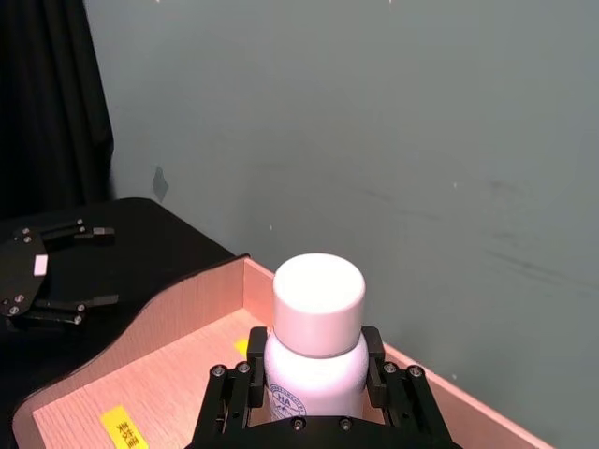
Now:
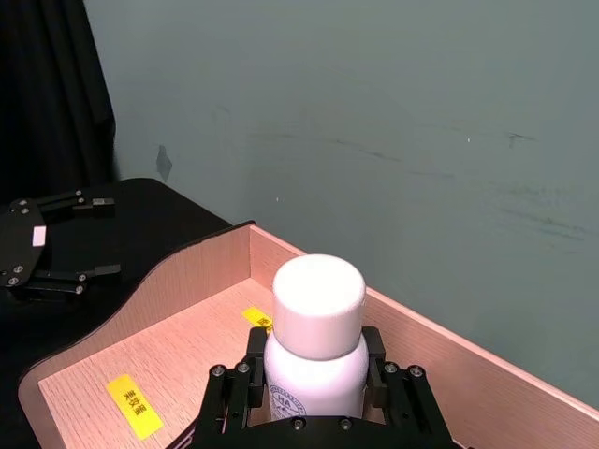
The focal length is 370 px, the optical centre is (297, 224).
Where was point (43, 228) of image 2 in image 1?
[45, 257]
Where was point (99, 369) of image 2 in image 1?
[93, 400]
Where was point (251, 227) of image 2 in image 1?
[245, 261]
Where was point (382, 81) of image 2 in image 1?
[374, 123]
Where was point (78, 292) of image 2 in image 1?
[76, 322]
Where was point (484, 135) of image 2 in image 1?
[468, 180]
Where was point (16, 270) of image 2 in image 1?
[17, 300]
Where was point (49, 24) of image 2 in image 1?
[54, 47]
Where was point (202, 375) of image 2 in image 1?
[194, 405]
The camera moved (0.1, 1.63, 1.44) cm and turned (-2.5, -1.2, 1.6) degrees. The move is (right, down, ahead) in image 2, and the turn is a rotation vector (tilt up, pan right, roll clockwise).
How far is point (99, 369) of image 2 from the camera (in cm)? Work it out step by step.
In image 1: (93, 400)
Lens distortion: small
Corrected for the turn = (93, 400) rotated by (2.5, 1.2, -1.6) degrees = (111, 384)
Parallax in y = 384 − 369 = 15 px
Pixels from centre = 384 − 224 = 160 px
Depth = (focal length × move down − pixels from centre × move ahead) / parallax = (370 × 1.63 − 160 × 1.44) / 15 = (603.1 − 230.4) / 15 = 372.7 / 15 = 24.8 cm
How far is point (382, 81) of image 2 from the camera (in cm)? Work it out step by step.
In image 1: (374, 123)
Lens distortion: small
Corrected for the turn = (374, 123) rotated by (2.5, 1.2, -1.6) degrees = (380, 103)
Parallax in y = 103 − 81 = 22 px
Pixels from centre = 103 − 224 = -121 px
Depth = (focal length × move down − pixels from centre × move ahead) / parallax = (370 × 1.63 − (-121) × 1.44) / 22 = (603.1 − (-174.24)) / 22 = 777.34 / 22 = 35.3 cm
